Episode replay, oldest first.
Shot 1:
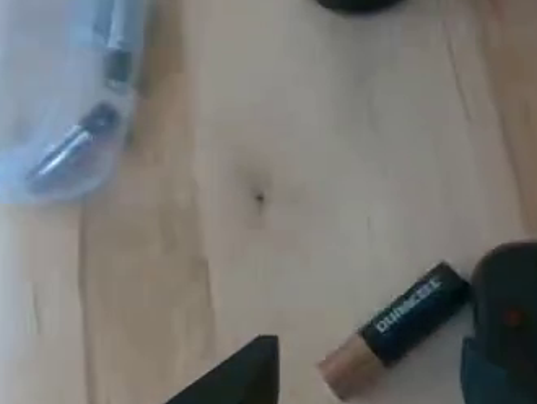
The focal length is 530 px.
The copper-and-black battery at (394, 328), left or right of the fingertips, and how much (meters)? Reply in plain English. Close to 0.007 metres to the right.
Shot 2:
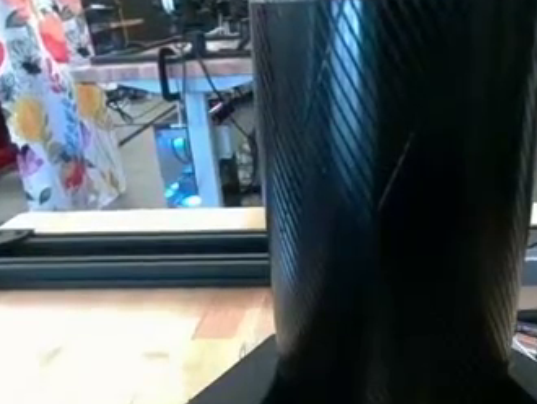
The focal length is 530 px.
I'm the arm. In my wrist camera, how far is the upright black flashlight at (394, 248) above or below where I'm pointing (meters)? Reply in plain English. Moving 0.034 metres up aligns it.
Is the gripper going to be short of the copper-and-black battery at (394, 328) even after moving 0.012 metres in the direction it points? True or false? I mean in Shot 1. true
